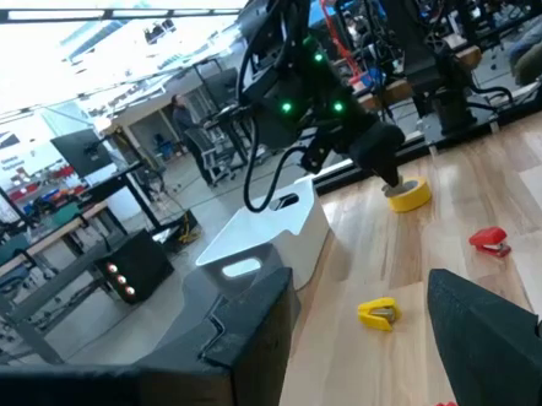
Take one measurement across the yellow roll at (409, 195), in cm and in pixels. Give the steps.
Real span ≈ 6.1 cm
Opposite edges: (389, 205), (428, 186)
Span in the image = √((428 − 389)² + (205 − 186)²) = 43 px
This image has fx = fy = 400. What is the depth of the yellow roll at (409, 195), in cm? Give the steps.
Depth = focal length × real span / span in the image = 400 × 6.1 / 43 = 56.7 cm
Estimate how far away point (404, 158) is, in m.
0.753
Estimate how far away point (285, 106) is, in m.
0.430
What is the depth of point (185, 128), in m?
5.022
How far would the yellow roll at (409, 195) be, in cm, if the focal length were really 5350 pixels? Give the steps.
Depth = focal length × real span / span in the image = 5350 × 6.1 / 43 = 759.0 cm
